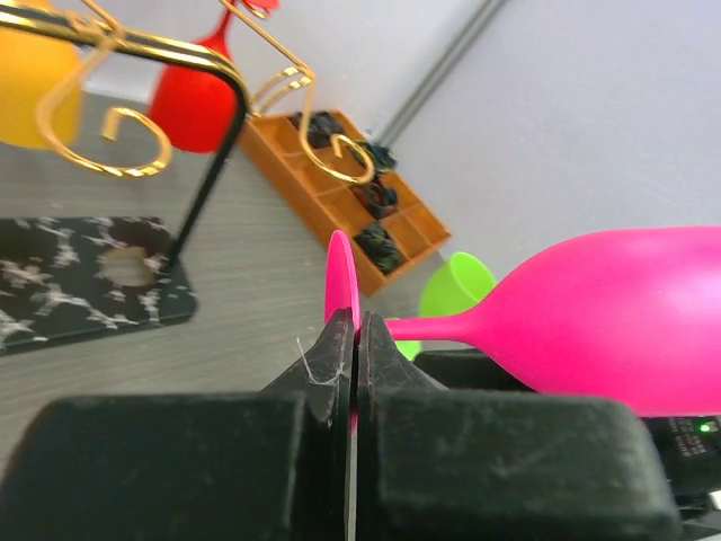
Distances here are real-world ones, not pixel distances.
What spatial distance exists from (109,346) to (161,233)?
14.7 cm

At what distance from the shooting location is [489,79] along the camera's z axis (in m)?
0.838

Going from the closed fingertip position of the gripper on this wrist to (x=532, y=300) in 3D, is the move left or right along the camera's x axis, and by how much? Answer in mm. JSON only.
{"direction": "right", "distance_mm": 65}

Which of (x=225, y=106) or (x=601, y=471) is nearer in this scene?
(x=601, y=471)

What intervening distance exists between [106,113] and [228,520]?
709 millimetres

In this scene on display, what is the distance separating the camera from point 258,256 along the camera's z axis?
1.996ft

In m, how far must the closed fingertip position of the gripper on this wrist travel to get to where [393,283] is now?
0.596

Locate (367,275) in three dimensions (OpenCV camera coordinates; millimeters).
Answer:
(11, 4, 666)

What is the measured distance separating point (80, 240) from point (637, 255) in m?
0.493

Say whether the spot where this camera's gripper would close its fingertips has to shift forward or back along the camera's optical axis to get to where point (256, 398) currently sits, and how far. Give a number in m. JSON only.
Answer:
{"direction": "back", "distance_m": 0.115}

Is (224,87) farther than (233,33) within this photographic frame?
No

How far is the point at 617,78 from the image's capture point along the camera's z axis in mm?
685

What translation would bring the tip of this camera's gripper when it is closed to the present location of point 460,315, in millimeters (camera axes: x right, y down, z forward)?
(41, 0, 25)

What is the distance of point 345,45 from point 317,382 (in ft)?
2.620

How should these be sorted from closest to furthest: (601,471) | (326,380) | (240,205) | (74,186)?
(601,471) < (326,380) < (74,186) < (240,205)

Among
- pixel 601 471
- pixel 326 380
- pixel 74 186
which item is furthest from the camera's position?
pixel 74 186

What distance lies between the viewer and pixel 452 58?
87.3cm

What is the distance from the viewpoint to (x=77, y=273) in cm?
43.5

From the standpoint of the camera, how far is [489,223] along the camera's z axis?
0.863m

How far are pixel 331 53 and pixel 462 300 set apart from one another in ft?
1.654

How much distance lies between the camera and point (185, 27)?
61.7cm

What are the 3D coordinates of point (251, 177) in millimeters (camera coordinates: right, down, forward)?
(-172, -151, 697)

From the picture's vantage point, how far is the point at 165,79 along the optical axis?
429 millimetres

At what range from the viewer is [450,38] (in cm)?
86.1

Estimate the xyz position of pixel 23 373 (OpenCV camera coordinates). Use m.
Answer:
(-0.292, 0.087, 0.377)

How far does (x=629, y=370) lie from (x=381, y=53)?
804 mm

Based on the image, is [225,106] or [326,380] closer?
[326,380]
